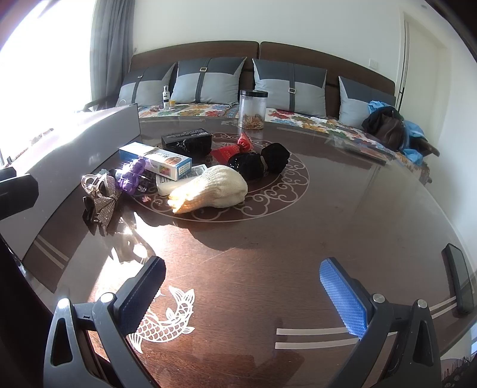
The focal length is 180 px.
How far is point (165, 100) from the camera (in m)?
1.041
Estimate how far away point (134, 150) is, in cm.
26.4
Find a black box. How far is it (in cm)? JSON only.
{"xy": [194, 143], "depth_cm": 32.2}
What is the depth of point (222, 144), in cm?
41.5
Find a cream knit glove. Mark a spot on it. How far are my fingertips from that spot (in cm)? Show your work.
Where the fingertips would meet: pixel (242, 254), depth ≈ 12.9 cm
Cream knit glove: pixel (221, 186), depth ≈ 21.8 cm
Ahead = object depth - fingertip depth = 21.8 - 12.9 = 8.9 cm
Right of the fingertips ≈ -2.5 cm
Down from the fingertips ≈ -5.7 cm
Straight-line distance = √(ahead² + right² + down²) = √(8.9² + (-2.5)² + (-5.7)²) = 10.9 cm
